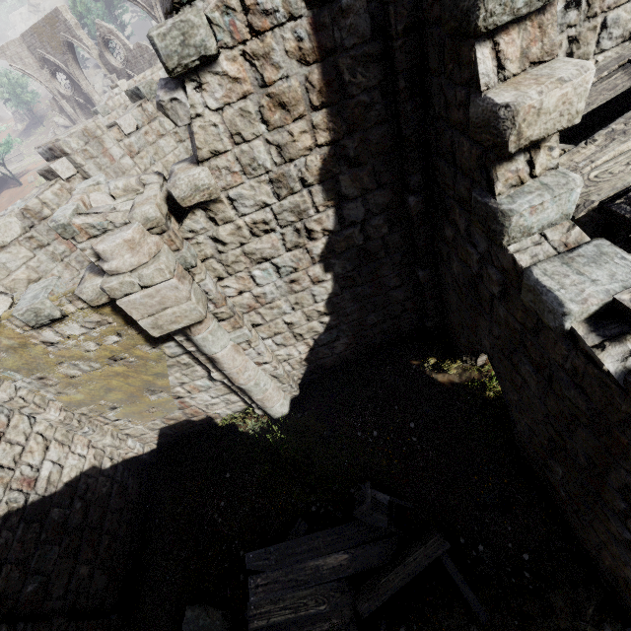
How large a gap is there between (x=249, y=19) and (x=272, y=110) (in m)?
0.90

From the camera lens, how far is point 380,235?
587 centimetres

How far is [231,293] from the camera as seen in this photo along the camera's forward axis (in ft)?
19.9

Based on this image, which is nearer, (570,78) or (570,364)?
(570,78)

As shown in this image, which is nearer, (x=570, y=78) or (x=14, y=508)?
(x=570, y=78)

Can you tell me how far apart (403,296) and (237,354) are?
3.87m

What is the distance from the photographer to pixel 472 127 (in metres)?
3.36

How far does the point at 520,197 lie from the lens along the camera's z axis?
11.0 feet

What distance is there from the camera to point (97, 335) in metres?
6.14

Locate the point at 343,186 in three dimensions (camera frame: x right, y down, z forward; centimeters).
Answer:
(45, -208, 509)

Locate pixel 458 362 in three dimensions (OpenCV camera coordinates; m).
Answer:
(3.22, 1.05, 7.08)

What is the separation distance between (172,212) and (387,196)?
357 centimetres

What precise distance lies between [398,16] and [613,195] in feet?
10.2

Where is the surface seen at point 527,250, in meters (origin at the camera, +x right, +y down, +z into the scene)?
(2.35, -0.71, 3.48)

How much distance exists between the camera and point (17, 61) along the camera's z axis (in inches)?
1170

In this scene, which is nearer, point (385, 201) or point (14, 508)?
point (385, 201)

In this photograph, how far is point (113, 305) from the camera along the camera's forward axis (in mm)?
5730

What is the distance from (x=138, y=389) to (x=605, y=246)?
28.5 feet

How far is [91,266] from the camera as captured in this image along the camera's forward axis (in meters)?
5.71

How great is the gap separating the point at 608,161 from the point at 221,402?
8.70 meters

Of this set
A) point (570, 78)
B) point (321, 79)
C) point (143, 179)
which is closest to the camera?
point (570, 78)

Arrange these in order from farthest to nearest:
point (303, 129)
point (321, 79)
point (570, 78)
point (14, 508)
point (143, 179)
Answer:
point (14, 508) → point (143, 179) → point (303, 129) → point (321, 79) → point (570, 78)

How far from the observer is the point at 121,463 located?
8.62 m
